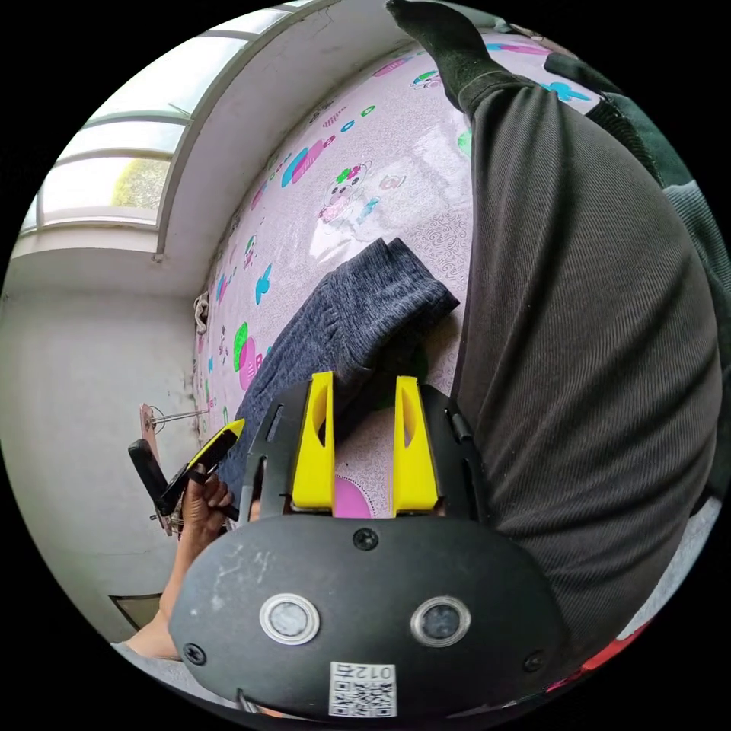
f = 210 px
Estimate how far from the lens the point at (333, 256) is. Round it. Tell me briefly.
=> 37 centimetres, roughly.
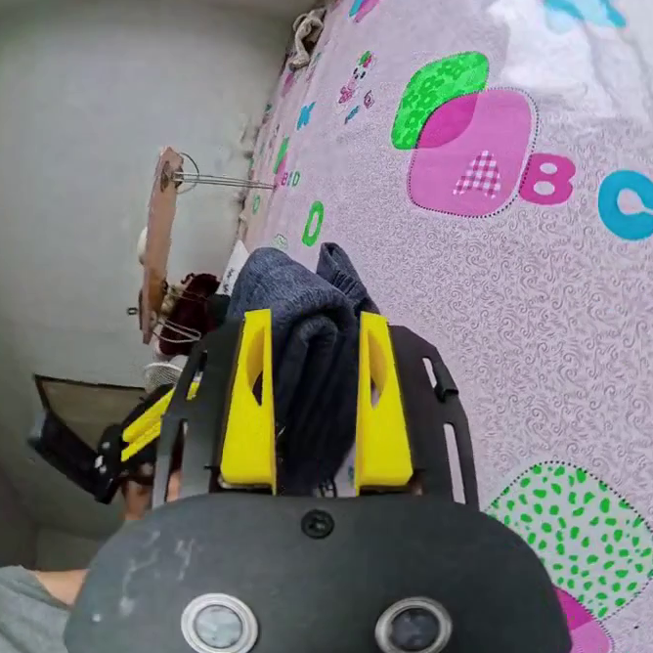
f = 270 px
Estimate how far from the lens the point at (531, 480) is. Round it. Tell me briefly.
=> 17 centimetres, roughly.
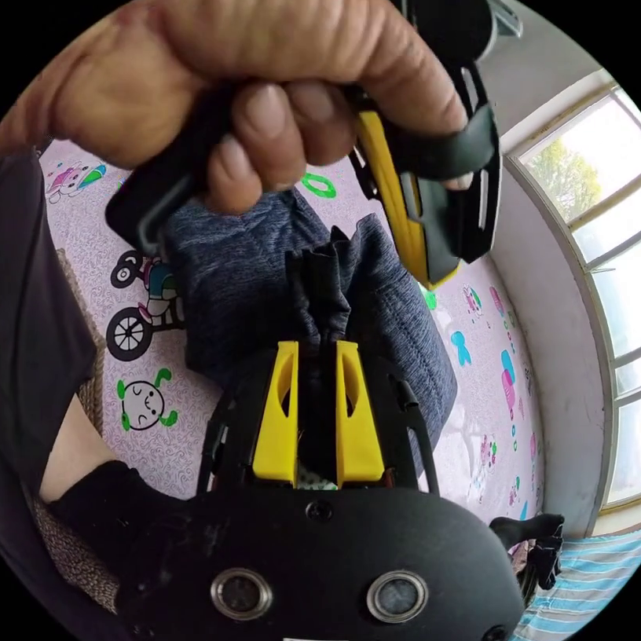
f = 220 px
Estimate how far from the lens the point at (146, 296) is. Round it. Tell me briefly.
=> 26 centimetres, roughly.
